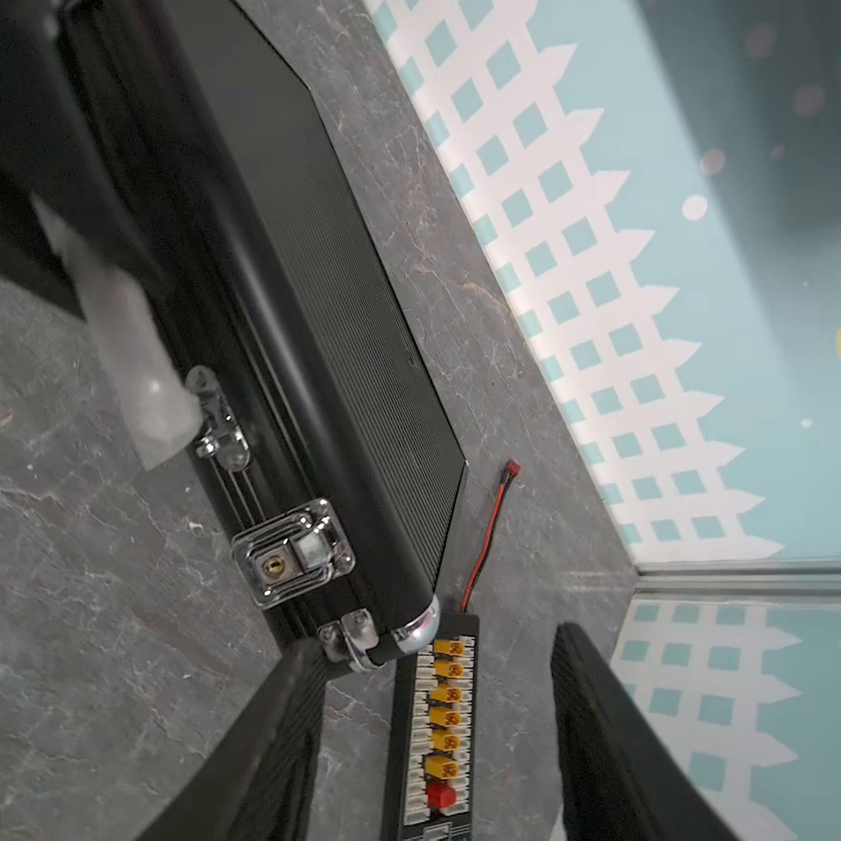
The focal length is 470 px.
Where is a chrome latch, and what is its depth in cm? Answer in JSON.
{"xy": [292, 553], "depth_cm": 15.7}
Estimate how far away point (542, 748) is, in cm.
42.0
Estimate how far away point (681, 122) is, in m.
0.423
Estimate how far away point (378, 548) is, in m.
0.162
